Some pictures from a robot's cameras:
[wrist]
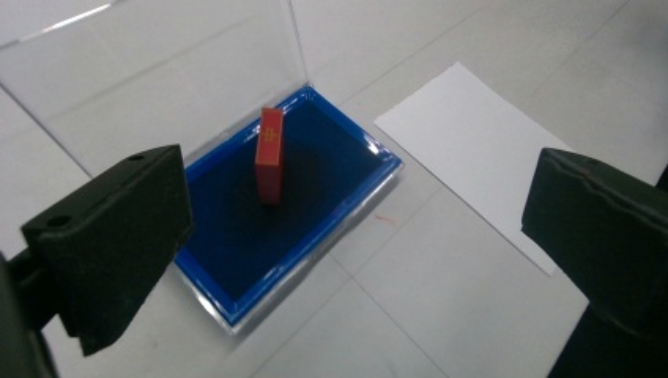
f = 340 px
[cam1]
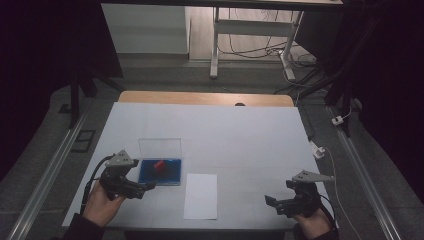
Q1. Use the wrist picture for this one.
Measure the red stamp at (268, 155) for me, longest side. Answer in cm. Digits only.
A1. 5.0

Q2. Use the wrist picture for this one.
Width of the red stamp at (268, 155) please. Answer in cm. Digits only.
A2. 1.2

